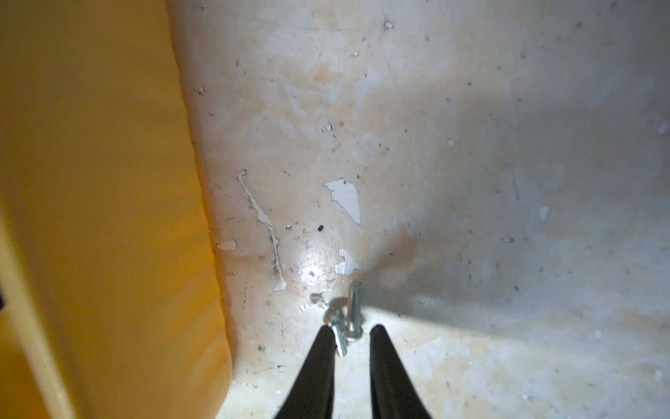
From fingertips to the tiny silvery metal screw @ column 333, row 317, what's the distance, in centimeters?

1.8 cm

